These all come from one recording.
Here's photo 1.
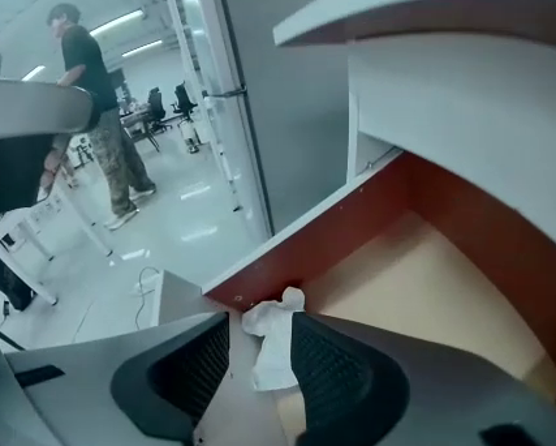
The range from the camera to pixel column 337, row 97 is 51cm.
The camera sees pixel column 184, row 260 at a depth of 99cm.
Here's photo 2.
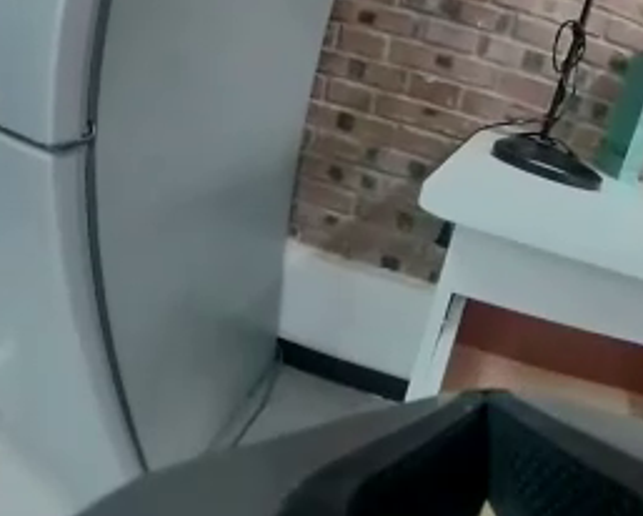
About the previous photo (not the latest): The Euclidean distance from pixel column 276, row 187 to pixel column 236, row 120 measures 24cm.
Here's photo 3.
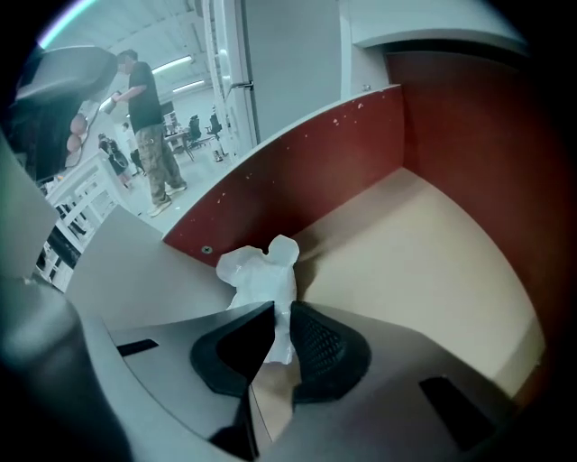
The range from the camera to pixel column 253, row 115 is 33cm.
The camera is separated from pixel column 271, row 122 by 36cm.
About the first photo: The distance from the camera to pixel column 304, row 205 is 71cm.
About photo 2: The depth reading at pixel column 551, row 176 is 33cm.
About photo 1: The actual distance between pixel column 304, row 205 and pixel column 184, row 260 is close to 71cm.
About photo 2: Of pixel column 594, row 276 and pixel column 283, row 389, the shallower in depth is pixel column 594, row 276.
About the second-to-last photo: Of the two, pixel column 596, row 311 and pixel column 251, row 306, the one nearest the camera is pixel column 596, row 311.
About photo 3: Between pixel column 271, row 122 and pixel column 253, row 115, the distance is 6cm.
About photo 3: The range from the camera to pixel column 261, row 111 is 32cm.
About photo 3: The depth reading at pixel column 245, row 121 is 33cm.
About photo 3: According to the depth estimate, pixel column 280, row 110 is 34cm from the camera.
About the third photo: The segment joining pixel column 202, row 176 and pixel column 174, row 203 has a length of 56cm.
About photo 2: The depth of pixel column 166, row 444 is 66cm.
